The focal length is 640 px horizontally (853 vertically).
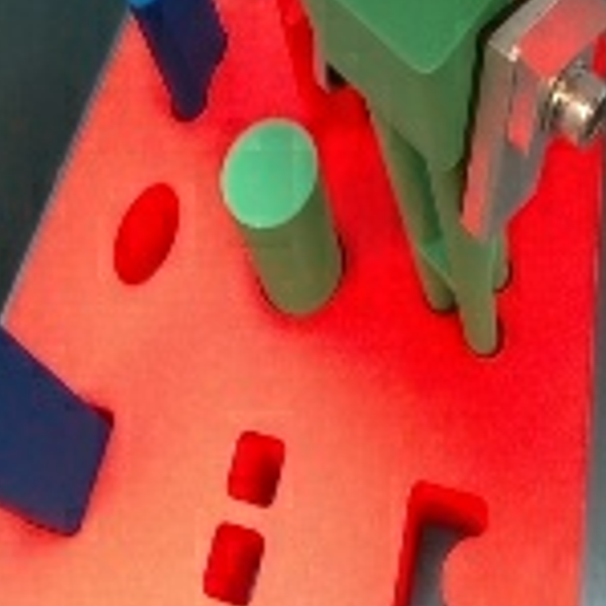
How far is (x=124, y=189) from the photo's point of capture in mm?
288

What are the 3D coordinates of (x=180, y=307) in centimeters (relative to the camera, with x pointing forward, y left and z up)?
(26.1, 4.8, -0.1)

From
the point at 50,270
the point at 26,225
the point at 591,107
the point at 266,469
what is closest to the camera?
the point at 591,107

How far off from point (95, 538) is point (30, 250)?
162 mm

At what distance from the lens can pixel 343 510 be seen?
0.22 m

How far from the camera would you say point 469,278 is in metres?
0.17

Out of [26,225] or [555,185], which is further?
[26,225]

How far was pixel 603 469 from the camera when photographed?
0.823 ft

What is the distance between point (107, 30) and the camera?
15.54 inches

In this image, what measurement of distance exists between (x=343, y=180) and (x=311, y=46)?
0.145 feet

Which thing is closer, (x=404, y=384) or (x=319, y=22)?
(x=319, y=22)

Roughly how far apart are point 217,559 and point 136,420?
50mm

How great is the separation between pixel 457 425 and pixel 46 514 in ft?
0.46

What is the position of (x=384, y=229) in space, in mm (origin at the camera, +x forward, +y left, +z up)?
(253, -33, 22)

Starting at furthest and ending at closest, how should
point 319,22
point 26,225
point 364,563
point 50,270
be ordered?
point 26,225
point 50,270
point 364,563
point 319,22

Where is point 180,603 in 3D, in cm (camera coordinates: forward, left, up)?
(22.0, 3.9, -7.4)

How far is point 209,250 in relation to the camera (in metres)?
0.27

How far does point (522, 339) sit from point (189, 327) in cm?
12.8

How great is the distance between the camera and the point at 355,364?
9.30 inches

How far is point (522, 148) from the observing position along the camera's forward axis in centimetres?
11.3

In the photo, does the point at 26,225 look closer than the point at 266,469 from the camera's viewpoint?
No

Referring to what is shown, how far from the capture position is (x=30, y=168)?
355 millimetres

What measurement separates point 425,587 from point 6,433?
15.3 cm
